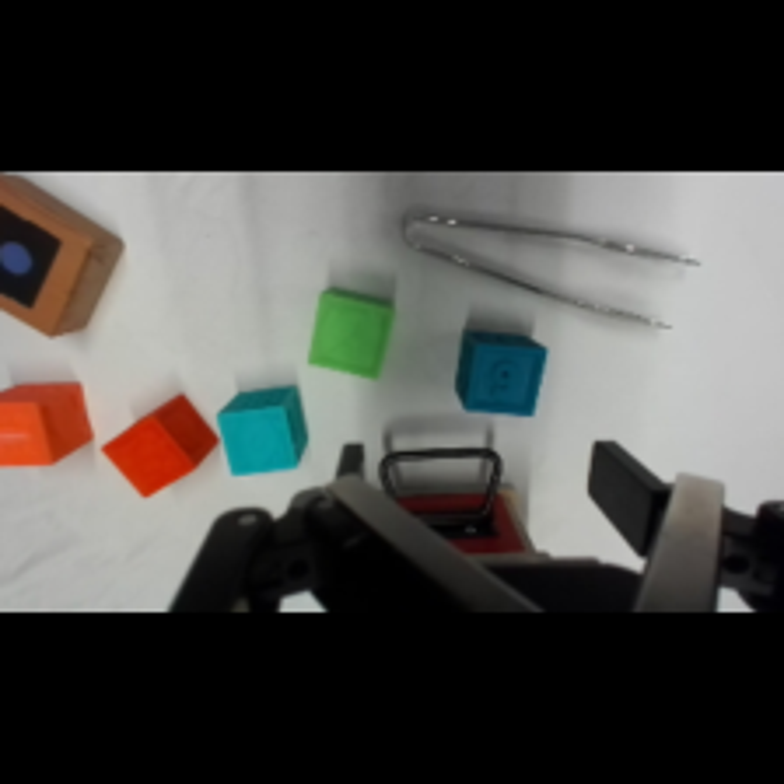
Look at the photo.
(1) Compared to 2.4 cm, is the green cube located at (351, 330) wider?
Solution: Yep.
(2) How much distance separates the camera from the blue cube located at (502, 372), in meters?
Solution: Approx. 0.33 m.
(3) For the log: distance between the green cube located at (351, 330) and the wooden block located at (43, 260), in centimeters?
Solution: Approx. 23 cm.
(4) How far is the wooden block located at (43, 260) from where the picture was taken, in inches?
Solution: Approx. 12 in.
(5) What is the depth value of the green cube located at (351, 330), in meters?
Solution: Approx. 0.32 m.
